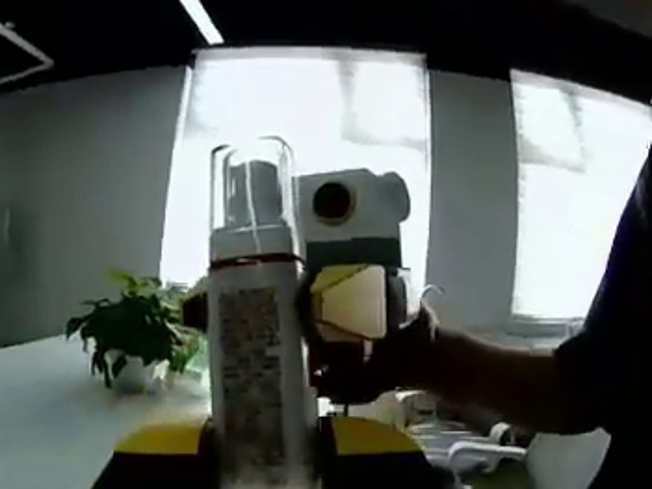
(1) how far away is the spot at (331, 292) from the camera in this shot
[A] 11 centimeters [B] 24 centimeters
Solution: [A]
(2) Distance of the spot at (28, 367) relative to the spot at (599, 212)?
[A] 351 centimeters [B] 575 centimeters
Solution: [A]
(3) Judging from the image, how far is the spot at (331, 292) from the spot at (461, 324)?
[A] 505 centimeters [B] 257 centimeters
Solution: [B]
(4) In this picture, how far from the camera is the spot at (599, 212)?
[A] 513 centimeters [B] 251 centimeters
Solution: [B]
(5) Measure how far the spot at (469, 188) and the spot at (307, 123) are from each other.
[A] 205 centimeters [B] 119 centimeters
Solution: [B]
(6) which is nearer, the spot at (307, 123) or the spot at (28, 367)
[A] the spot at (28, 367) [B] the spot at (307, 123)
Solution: [A]
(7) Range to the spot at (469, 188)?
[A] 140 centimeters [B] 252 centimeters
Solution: [B]
